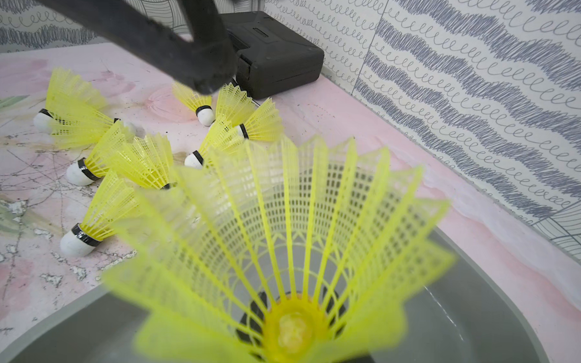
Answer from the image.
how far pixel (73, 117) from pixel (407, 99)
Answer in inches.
about 21.6 in
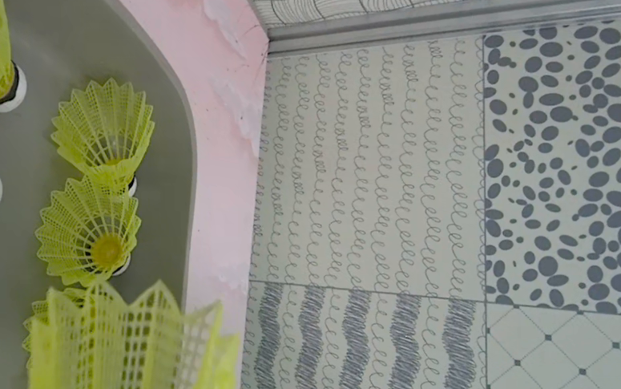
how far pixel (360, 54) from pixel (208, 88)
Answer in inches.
about 12.9 in
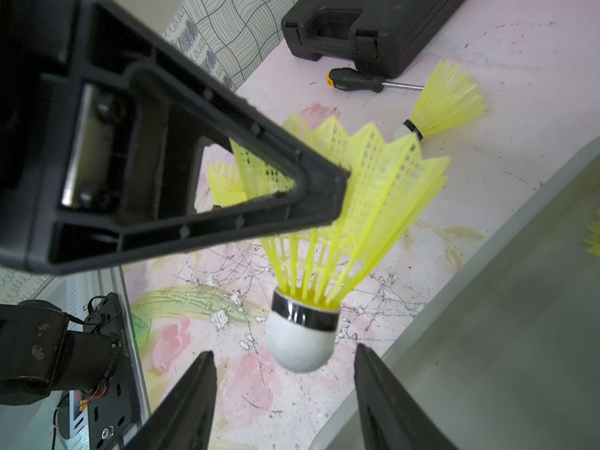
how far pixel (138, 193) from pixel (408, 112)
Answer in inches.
about 12.8 in
